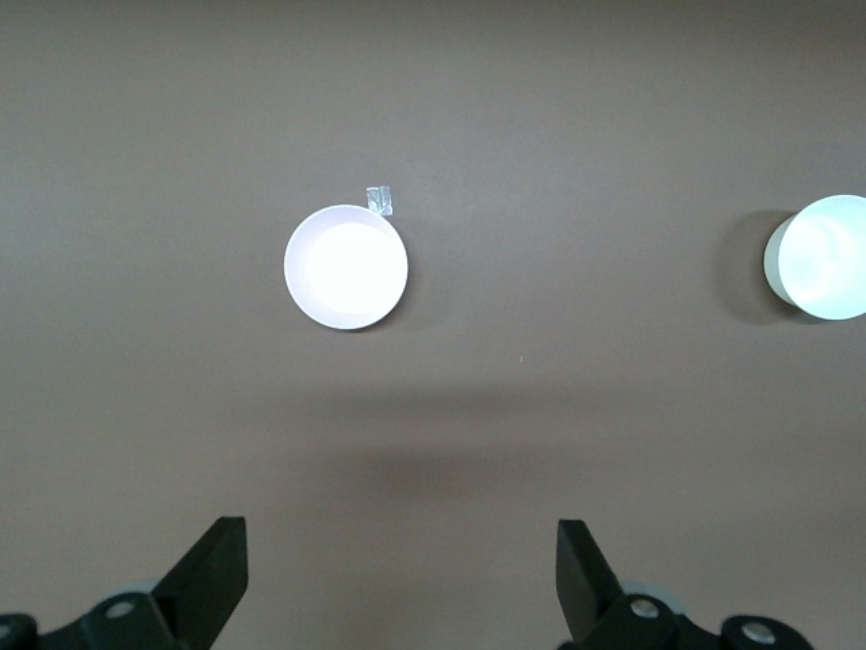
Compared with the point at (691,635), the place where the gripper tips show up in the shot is higher.
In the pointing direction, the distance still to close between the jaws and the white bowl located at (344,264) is 39.4 cm.
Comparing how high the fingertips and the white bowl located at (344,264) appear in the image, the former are lower.
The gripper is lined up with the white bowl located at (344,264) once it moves 8.7 cm to the left and 9.7 cm up.
